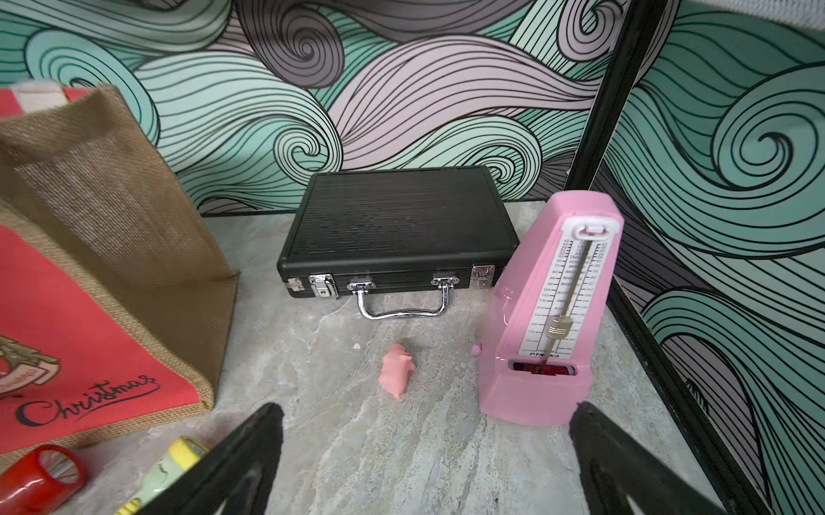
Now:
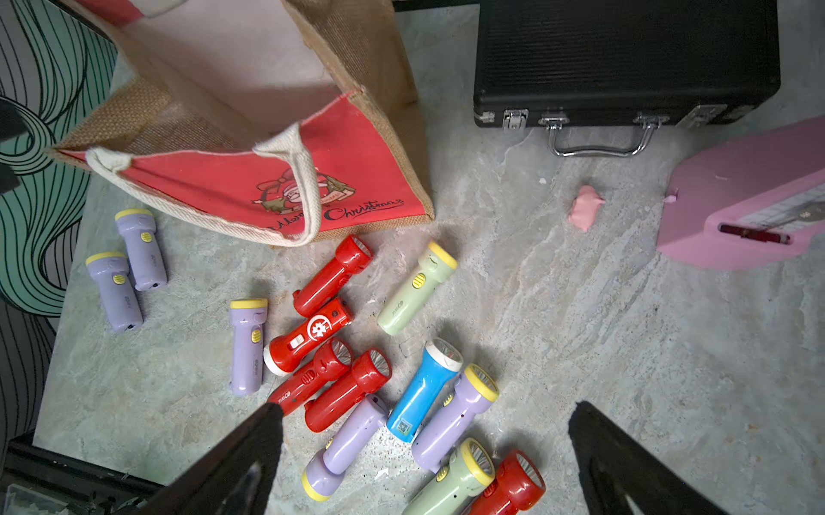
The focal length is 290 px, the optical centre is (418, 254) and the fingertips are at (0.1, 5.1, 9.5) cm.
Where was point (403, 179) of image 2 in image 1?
[128, 337]
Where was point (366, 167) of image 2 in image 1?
[57, 316]
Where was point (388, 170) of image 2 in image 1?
[96, 322]
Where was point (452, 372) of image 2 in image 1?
out of view
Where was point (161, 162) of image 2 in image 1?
out of view
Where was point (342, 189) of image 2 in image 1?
[35, 360]
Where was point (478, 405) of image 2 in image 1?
out of view
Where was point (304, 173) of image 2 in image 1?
out of view
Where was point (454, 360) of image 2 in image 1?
out of view
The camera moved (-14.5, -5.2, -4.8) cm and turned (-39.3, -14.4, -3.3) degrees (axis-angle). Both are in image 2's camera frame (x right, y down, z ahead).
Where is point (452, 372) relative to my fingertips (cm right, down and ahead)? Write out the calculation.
Same point in image 1: out of view, so can't triangulate
Depth by eye ≈ 33.6 cm
Right of the camera ≈ 4.0 cm
Down from the camera ≈ 12.8 cm
Offset = (right, down, depth) − fingertips = (4.0, 12.8, 33.6) − (0.1, 5.1, 9.5) = (3.9, 7.7, 24.1) cm
If I closed now, would that point be between the fingertips? no
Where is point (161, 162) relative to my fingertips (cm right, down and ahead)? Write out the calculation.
Same point in image 1: out of view, so can't triangulate
Depth by eye ≈ 20.5 cm
Right of the camera ≈ -18.2 cm
Down from the camera ≈ -6.1 cm
Offset = (right, down, depth) − fingertips = (-18.2, -6.1, 20.5) − (0.1, 5.1, 9.5) = (-18.3, -11.2, 11.0) cm
If I closed now, would that point be between the fingertips? no
